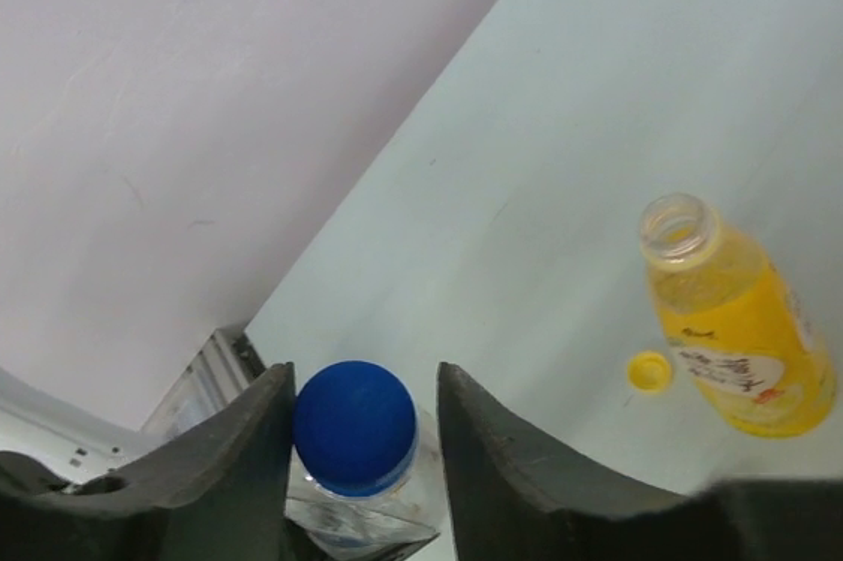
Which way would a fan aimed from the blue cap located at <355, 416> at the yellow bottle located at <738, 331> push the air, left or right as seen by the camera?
right
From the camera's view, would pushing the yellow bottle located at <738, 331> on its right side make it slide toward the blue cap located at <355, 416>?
yes
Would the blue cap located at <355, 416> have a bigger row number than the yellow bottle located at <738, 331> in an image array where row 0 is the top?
yes
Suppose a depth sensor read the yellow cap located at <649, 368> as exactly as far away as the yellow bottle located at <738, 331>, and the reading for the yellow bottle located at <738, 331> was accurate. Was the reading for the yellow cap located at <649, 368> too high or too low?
too low
